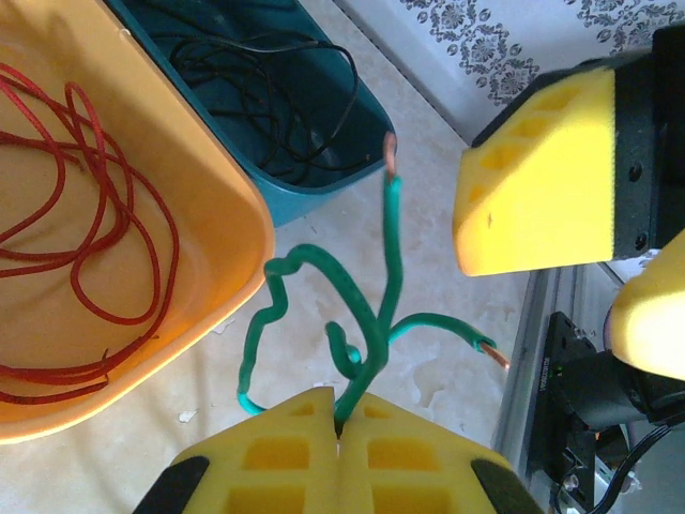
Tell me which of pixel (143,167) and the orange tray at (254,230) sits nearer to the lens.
the orange tray at (254,230)

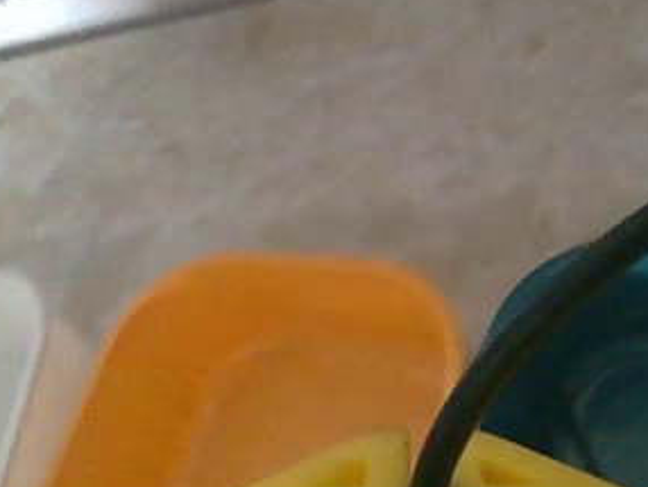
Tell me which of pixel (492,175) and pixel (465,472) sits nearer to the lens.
pixel (465,472)

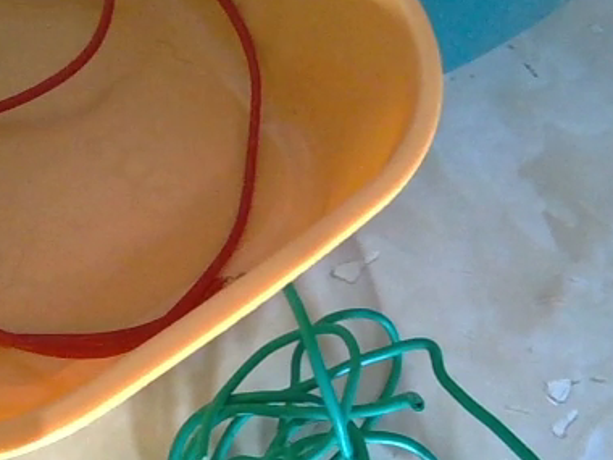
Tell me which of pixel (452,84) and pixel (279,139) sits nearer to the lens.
pixel (279,139)

